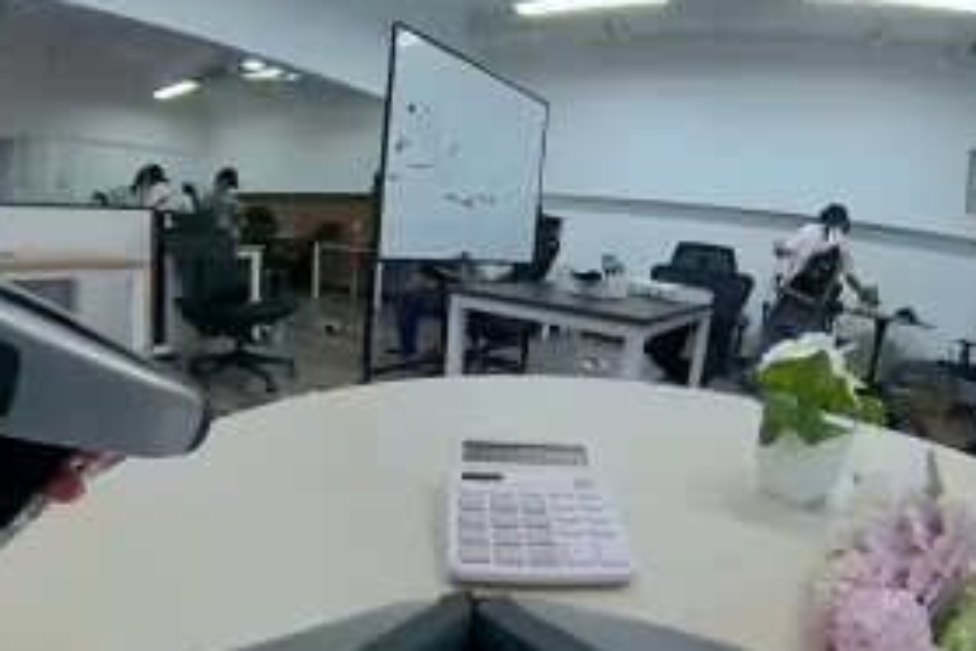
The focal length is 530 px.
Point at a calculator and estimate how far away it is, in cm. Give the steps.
Position in the image: (526, 509)
Edge pixels: (448, 511), (616, 516)
Size in pixels = sqrt((616 - 448)^2 + (516 - 511)^2) = 168 px
Actual size: about 11.8 cm
Distance = focal length * actual size / size in pixels = 530 * 11.8 / 168 = 37.2 cm
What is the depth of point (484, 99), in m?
2.420
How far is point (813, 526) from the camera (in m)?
0.387
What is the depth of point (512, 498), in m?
0.371
